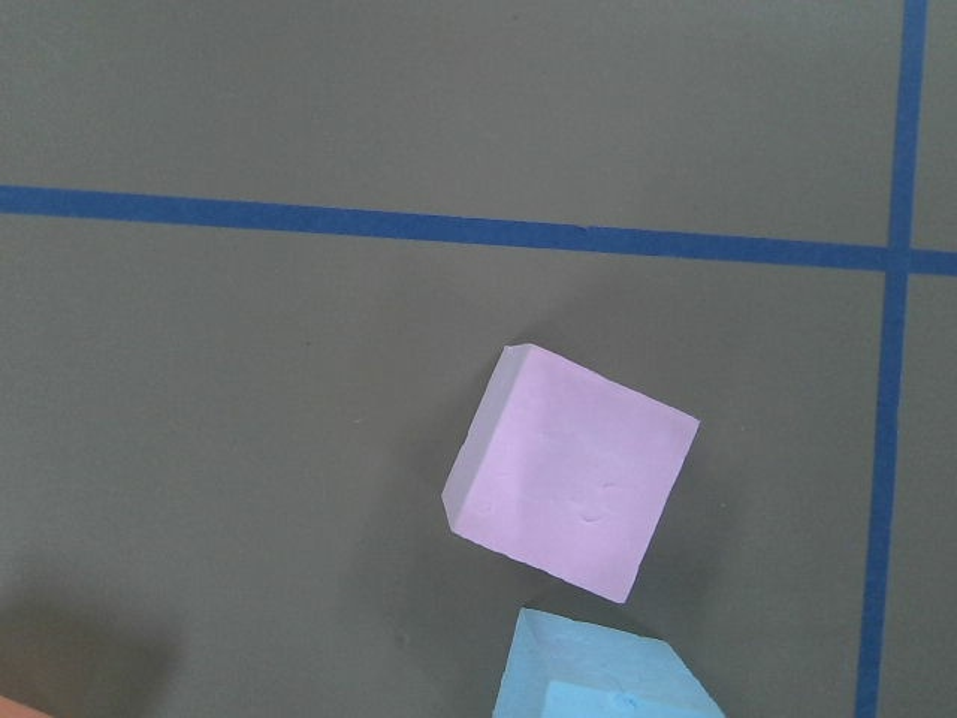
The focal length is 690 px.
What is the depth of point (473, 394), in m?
0.27
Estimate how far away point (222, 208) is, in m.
0.26
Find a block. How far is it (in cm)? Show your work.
Location: (570, 459)
Edges: (526, 563), (605, 378)
Size in pixels = √((605 - 526)² + (563 - 378)²) = 201 px
Physical size ≈ 6.2 cm
Distance = focal length · physical size / size in pixels = 690 · 6.2 / 201 = 21.3 cm
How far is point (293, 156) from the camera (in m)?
0.26
